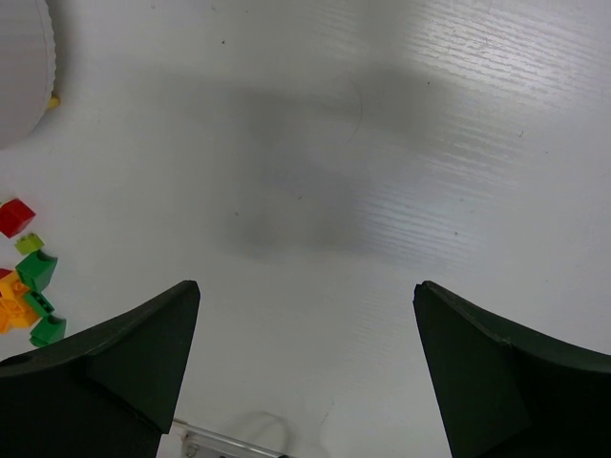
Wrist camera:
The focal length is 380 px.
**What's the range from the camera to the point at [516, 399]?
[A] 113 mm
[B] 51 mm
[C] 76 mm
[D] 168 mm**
C

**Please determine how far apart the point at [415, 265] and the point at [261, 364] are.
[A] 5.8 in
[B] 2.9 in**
A

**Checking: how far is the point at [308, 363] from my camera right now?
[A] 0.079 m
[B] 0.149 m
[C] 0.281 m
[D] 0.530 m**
C

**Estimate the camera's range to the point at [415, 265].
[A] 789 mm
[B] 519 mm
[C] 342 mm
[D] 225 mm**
D

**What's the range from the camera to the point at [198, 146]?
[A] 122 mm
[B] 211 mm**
B

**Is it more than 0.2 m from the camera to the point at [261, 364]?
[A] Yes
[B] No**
A

